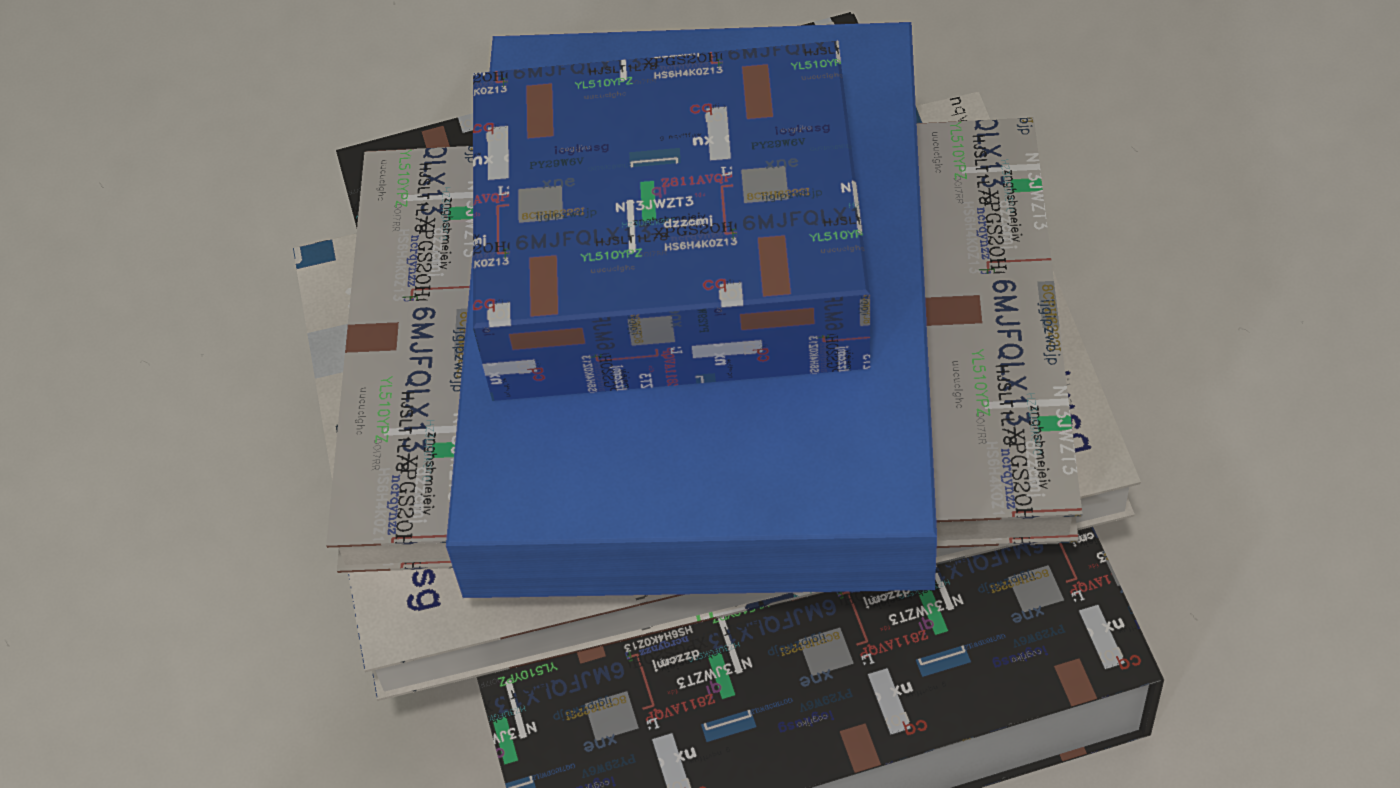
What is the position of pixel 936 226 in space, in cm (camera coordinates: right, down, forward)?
(6.0, -4.2, 55.9)

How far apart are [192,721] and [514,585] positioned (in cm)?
11.4

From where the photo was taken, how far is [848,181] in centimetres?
49.7

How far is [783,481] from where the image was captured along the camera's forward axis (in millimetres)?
490

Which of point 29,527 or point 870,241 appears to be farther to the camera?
point 29,527

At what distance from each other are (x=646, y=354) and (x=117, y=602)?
0.592ft

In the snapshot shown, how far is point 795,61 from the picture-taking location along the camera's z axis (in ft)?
1.698

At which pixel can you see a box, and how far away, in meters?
[666,222], 0.494 meters

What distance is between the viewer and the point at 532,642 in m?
0.525

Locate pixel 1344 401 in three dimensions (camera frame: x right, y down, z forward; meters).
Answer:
(0.173, 0.002, 0.594)

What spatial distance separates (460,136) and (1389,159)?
0.267 m

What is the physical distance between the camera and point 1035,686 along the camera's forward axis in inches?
20.41

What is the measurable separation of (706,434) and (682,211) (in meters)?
0.050

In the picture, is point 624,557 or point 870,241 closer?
point 624,557

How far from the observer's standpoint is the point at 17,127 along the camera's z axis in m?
0.681

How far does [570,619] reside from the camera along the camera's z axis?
518mm

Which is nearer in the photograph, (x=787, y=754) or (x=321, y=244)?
(x=787, y=754)

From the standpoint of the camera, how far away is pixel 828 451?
1.618 feet
